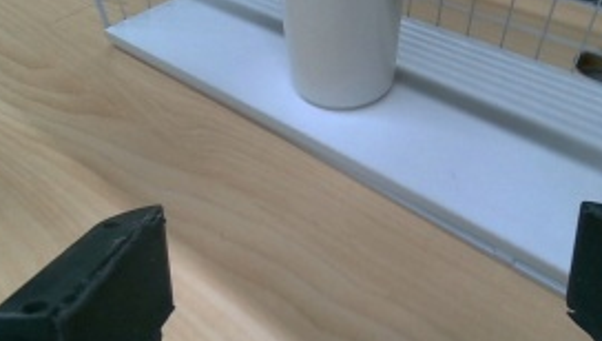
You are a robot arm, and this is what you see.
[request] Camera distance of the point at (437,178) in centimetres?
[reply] 24.7
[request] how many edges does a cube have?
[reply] 12 edges
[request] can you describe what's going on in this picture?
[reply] a robot gripper's dark fingers show at the lower left and right edges, over a light wood-grain surface. beyond them is a long white shelf or tray with a pale, rounded container standing on it. there's white wire mesh along the back, and the picture is a bit blurry.
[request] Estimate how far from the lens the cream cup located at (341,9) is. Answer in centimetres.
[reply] 24.4
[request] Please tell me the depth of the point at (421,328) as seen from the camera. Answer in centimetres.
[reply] 20.4
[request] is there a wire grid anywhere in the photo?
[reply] yes, near the top
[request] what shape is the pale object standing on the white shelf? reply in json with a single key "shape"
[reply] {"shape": "cylinder"}
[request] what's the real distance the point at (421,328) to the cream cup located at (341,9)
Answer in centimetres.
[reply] 15.8
